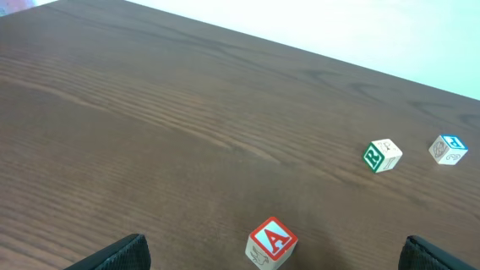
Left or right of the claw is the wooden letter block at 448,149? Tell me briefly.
Easy: right.
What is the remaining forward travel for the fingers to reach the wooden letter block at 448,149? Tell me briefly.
Looks like 10.2 inches.
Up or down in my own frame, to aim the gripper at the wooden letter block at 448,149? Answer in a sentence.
You'd move down.
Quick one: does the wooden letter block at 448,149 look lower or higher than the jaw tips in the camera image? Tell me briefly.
In the camera image, the wooden letter block at 448,149 appears higher than the jaw tips.
